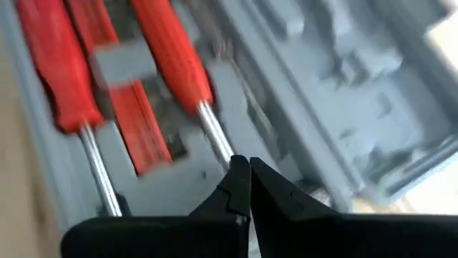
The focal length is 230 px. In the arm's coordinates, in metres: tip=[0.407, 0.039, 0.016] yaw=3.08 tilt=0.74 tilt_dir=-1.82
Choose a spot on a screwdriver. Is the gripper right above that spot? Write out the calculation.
Screwdriver: pixel (214, 140)
Going straight down, the gripper lands at: (245, 172)
Error right in the image ≈ -0.017 m
Error up in the image ≈ 0.014 m
Image right, in the arm's axes = (cos(yaw), sin(yaw)) = (cos(3.08), sin(3.08)) = (-0.998, 0.062)
Image up, in the arm's axes = (-sin(yaw), cos(yaw)) = (-0.062, -0.998)
Move = error right · image right + error up · image up = -0.017 · (-0.998, 0.062) + 0.014 · (-0.062, -0.998) = (0.016, -0.015) m
New position = tip + move = (0.407, 0.039) + (0.016, -0.015) = (0.423, 0.024) m
Distance to move = √(0.016² + (-0.015)²) = 0.022 m
Lined up (within 0.02 m)? 0.022 ≥ 0.02, so no
